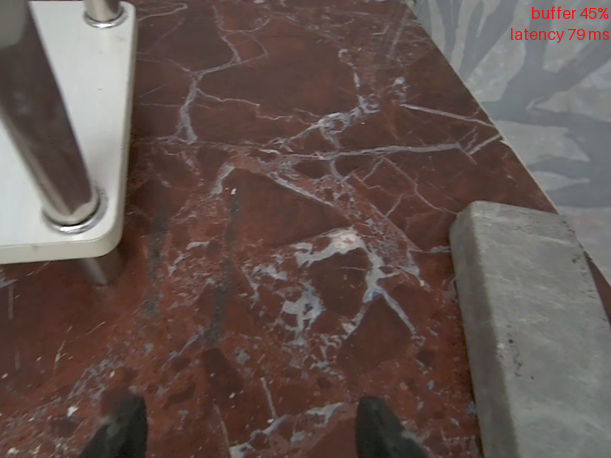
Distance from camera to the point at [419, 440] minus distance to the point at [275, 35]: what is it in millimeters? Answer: Roughly -158 millimeters.
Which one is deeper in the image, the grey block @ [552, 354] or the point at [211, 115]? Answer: Looks like the point at [211, 115].
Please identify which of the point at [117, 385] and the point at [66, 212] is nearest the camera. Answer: That would be the point at [66, 212].
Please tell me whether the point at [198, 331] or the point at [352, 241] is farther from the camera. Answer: Probably the point at [352, 241].
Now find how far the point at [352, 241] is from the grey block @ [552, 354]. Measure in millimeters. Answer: 120 millimeters
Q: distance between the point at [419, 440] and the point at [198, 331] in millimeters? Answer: They're about 132 millimeters apart.
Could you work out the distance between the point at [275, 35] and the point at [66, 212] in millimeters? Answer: ~297 millimeters
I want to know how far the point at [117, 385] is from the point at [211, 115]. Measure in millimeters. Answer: About 203 millimeters, straight-line.
